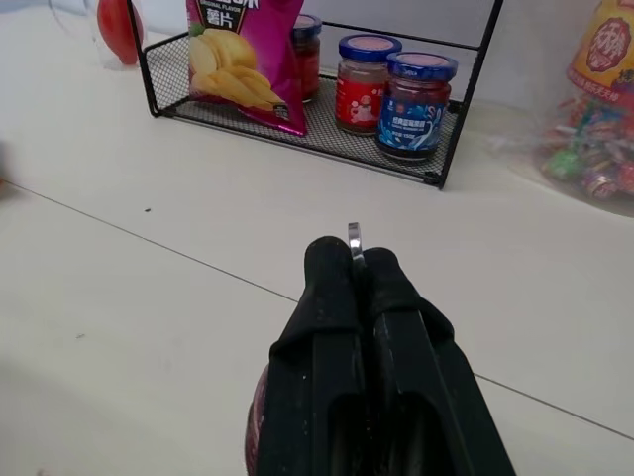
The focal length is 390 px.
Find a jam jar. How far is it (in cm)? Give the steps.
Pixel: (417, 88)
Endpoints: (408, 159), (423, 54)
Span in the image = √((423 − 408)² + (159 − 54)²) = 106 px
Actual span ≈ 9.1 cm
Depth = focal length × actual span / span in the image = 390 × 9.1 / 106 = 33.5 cm
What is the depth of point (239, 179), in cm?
33.8
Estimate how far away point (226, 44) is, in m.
0.346
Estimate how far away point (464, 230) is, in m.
0.306
